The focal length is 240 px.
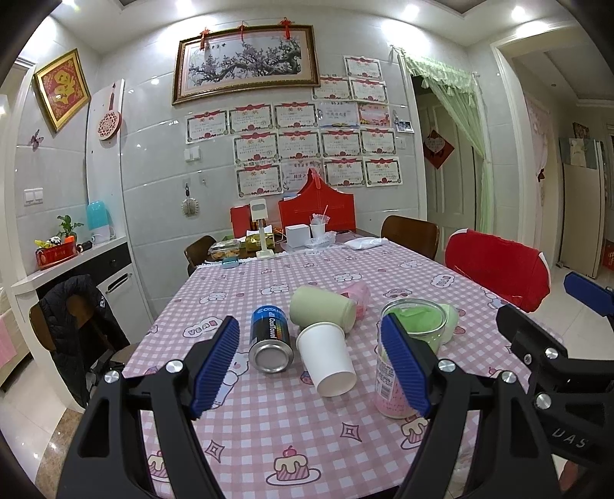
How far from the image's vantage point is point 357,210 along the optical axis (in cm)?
154.6

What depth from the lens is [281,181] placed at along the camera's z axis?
1411mm

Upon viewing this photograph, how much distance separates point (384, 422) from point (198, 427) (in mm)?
233

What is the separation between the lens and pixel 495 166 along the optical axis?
1620 mm

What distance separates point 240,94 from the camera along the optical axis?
120.8cm

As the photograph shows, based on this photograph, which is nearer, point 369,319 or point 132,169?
point 369,319

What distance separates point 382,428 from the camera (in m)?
0.214

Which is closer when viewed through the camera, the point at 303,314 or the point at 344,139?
the point at 303,314

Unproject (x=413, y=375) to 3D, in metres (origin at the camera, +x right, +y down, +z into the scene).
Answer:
(0.041, 0.046, 0.078)

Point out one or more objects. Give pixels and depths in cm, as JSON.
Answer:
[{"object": "white paper cup", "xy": [326, 359], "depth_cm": 28.0}, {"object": "worktop", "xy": [269, 422], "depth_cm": 24.0}, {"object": "dark blue can", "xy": [269, 338], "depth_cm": 31.8}, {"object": "pale green cup", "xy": [321, 309], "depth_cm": 40.0}]

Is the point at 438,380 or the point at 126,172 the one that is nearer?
the point at 438,380

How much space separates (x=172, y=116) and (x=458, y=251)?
1.751 m

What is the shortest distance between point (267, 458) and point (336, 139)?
157.6 cm

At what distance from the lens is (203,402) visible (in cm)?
6.8

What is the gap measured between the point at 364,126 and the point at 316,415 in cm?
162.3

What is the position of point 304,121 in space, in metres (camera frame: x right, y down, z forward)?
(-0.026, -0.858, 1.333)

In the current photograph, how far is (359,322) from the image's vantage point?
44.7 centimetres

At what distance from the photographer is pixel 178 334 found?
0.441 m
